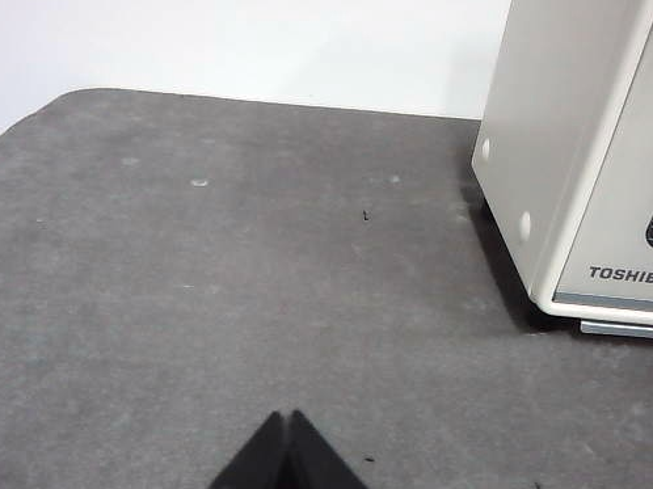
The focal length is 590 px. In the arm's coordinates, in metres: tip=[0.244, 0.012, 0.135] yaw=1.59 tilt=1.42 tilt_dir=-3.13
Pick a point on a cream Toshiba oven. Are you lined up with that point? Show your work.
Cream Toshiba oven: at (585, 155)
Where the gripper would land, going straight down: below the picture
Error right in the picture ≈ 0.140 m
Error up in the picture ≈ 0.182 m
Picture right, in the arm's axes = (cos(yaw), sin(yaw)) = (cos(1.59), sin(1.59)) = (-0.019, 1.000)
Picture up, in the arm's axes = (-sin(yaw), cos(yaw)) = (-1.000, -0.019)
Move = error right × picture right + error up × picture up = 0.140 × (-0.019, 1.000) + 0.182 × (-1.000, -0.019) = (-0.185, 0.137) m
Target = tip + move = (0.244, 0.012) + (-0.185, 0.137) = (0.059, 0.149) m
Length of the move = √((-0.185)² + 0.137²) = 0.230 m
Lined up (within 0.02 m)? 0.230 ≥ 0.02, so no
